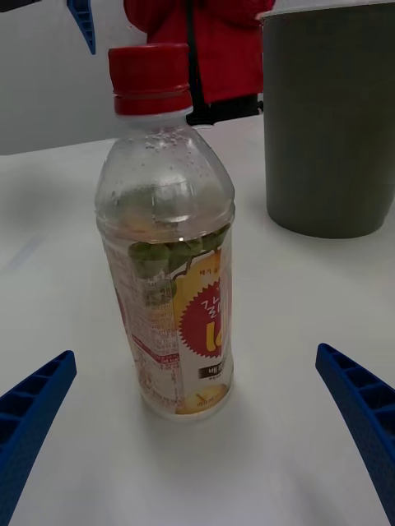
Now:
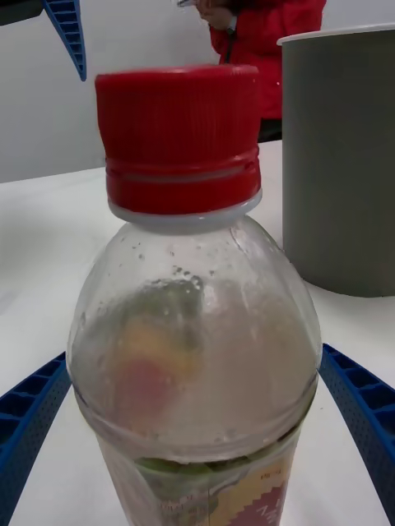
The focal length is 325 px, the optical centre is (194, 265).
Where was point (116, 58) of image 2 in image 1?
[123, 32]
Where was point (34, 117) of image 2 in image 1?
[46, 91]
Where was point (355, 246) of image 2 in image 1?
[324, 193]
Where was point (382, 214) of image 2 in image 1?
[344, 165]
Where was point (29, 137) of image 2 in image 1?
[42, 111]
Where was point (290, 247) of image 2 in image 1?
[274, 199]
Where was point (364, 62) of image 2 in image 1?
[323, 36]
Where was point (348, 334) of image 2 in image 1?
[315, 264]
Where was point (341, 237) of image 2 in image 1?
[313, 186]
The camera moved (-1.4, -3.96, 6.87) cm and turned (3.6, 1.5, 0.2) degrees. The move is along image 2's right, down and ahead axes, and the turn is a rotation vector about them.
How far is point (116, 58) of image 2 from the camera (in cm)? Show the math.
In image 1: (123, 32)
Lens distortion: too large to triangulate
Depth by eye ≈ 93.2 cm
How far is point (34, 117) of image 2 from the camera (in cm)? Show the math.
In image 1: (46, 91)
Lens distortion: small
Without the rotation = (46, 91) rotated by (-3.6, -1.5, -0.2) degrees = (40, 115)
Disparity in x = 40 − 34 = 6 px, too small to triangulate
Depth by eye ≈ 93.6 cm
